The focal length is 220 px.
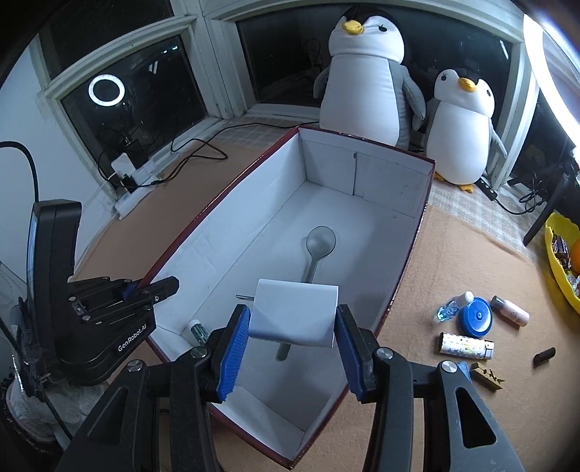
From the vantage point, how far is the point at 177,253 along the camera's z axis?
0.641ft

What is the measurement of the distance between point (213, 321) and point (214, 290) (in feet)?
0.131

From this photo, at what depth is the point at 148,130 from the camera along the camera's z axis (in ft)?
1.450

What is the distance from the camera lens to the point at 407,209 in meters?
0.281

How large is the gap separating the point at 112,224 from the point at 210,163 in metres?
0.279

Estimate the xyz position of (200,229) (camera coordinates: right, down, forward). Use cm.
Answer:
(-9.0, -2.2, 21.0)

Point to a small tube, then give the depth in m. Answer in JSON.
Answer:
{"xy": [198, 331], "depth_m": 0.226}

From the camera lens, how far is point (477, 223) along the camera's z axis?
265 millimetres

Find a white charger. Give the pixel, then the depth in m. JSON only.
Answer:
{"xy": [294, 315], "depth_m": 0.114}

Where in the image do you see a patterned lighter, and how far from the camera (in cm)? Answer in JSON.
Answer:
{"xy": [465, 346], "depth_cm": 17.3}

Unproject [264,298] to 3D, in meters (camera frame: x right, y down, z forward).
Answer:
(-0.014, 0.025, 0.120)

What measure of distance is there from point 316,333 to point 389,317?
0.492 ft

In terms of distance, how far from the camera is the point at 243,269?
28.0 centimetres

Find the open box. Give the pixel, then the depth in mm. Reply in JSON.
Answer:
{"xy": [363, 171], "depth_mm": 277}

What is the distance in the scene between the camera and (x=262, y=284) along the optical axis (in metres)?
0.123

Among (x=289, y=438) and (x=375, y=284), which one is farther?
(x=375, y=284)

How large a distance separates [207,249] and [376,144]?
9.06 inches

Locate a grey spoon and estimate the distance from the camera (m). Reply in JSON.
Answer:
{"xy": [319, 243], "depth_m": 0.272}

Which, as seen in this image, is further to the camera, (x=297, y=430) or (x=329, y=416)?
(x=297, y=430)

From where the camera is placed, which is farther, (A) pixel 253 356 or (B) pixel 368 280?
(B) pixel 368 280

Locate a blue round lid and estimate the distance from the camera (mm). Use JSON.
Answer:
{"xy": [476, 316], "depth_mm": 185}

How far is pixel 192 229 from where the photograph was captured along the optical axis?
201 mm

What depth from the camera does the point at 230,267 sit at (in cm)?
28.2
